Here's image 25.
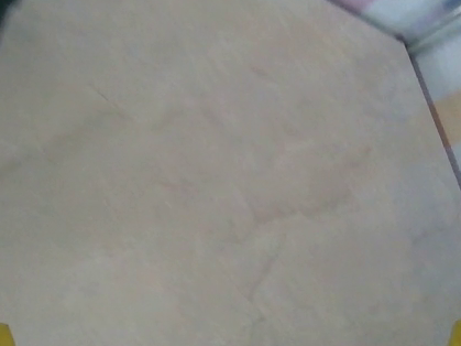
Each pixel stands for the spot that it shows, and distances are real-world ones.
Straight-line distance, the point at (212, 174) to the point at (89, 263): 128 mm.
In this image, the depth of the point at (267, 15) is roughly 508 mm.
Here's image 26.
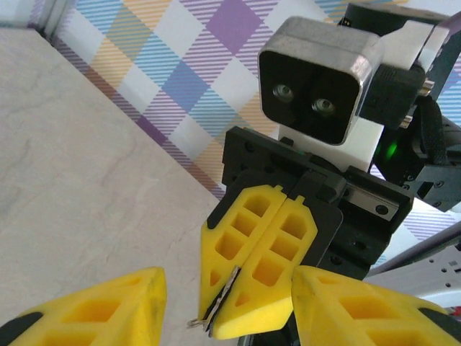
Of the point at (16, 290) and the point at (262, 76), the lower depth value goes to the point at (262, 76).
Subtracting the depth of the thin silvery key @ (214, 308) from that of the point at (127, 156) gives 452 mm.
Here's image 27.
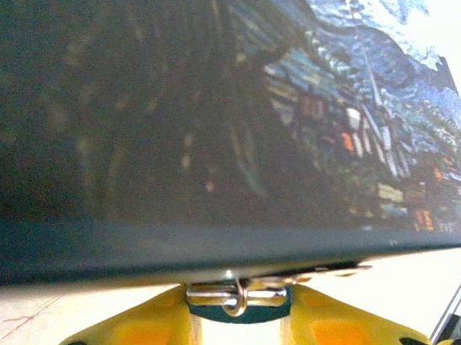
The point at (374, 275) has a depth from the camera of 277 mm.
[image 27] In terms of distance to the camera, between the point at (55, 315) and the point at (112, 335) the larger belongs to the point at (55, 315).
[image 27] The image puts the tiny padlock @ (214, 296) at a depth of 76 mm.
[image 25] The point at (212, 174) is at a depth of 349 mm.
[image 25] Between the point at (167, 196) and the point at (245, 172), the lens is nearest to the point at (167, 196).
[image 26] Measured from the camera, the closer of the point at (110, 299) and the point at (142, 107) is the point at (110, 299).
